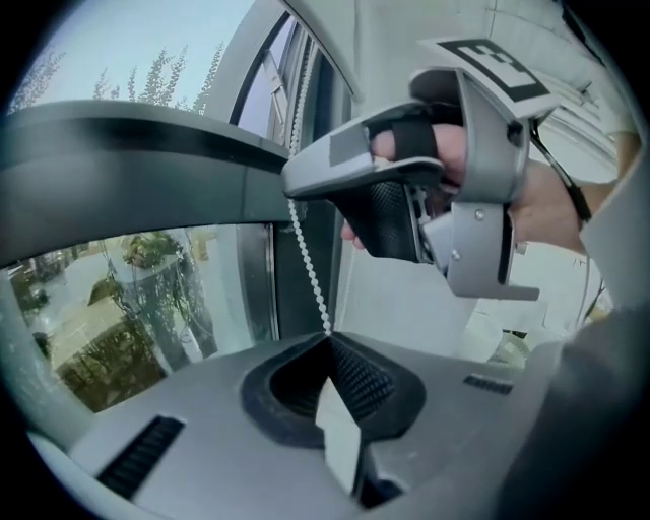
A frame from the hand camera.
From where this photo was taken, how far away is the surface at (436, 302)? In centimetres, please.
19.8
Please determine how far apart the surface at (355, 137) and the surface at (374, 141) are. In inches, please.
0.5
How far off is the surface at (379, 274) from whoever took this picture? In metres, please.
0.237
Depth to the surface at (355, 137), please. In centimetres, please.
8.0
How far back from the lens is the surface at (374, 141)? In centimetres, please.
8.1
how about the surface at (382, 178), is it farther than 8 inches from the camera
No
